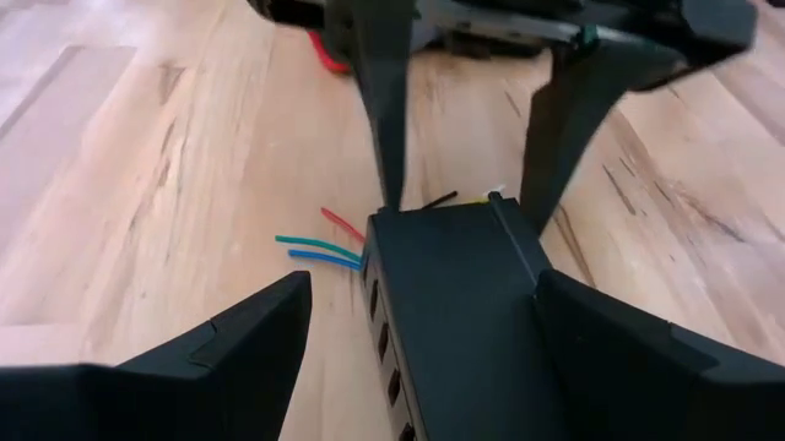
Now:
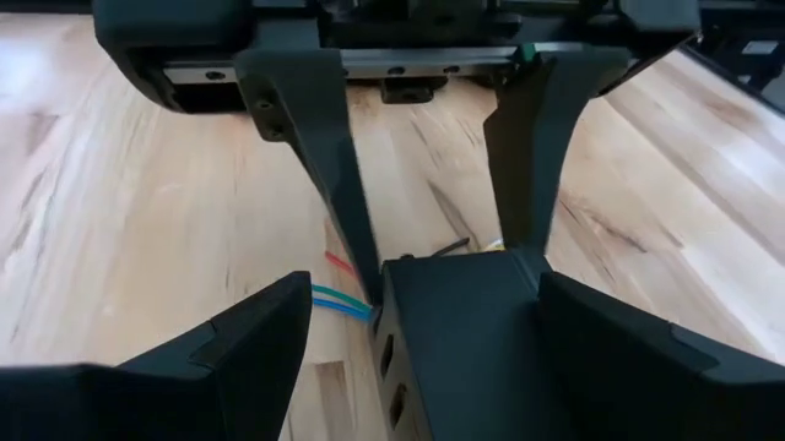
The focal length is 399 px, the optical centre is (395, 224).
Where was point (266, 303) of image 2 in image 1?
on the gripper
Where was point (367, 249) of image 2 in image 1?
moved
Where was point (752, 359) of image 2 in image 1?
on the gripper
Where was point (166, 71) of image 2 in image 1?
moved
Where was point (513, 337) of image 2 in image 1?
moved
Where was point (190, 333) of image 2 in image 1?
on the gripper
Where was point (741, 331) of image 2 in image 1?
out of view
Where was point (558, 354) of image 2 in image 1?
on the gripper
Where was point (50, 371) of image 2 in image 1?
on the gripper
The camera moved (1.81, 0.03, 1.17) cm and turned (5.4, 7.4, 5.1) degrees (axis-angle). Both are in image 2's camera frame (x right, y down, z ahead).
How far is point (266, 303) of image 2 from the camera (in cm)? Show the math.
Same point in image 1: it moves with the camera, so can't triangulate
Estimated depth ≈ 8.2 cm
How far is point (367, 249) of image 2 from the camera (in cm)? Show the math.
Same point in image 1: it moved, so can't triangulate
Estimated depth ≈ 13.3 cm
